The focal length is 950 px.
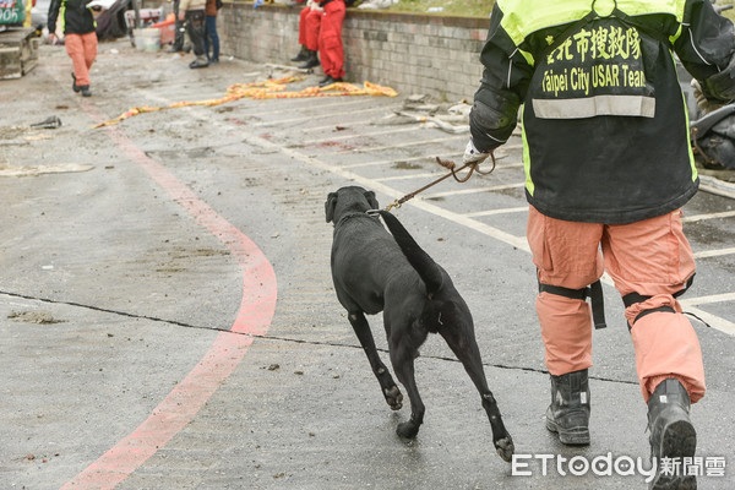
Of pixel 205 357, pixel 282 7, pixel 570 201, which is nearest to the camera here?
pixel 570 201

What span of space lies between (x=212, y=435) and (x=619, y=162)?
210cm

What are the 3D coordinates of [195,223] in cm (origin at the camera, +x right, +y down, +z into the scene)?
(-145, -18, 805)

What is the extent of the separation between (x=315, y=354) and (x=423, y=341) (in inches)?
56.1

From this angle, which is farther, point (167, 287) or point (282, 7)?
point (282, 7)

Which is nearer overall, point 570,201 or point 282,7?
point 570,201

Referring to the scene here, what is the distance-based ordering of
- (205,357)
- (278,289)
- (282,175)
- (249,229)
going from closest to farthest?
(205,357) → (278,289) → (249,229) → (282,175)

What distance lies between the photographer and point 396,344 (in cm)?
374

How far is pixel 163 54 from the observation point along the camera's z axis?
23.9 meters

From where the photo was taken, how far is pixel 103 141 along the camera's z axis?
40.5ft

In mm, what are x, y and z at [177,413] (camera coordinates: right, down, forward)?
(-888, 785, 4445)

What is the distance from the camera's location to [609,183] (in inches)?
134

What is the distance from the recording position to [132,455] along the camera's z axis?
4039 millimetres

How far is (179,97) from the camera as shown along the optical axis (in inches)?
648

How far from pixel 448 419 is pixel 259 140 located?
833 centimetres

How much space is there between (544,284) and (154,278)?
3528 mm

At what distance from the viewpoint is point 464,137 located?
37.8 ft

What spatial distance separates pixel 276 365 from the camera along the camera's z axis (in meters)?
4.95

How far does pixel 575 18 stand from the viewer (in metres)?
3.32

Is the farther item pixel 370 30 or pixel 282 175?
pixel 370 30

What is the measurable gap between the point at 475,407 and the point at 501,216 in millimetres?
3703

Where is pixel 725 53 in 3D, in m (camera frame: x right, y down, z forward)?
(1.26, -0.68, 3.37)

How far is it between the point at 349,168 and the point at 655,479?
23.9ft
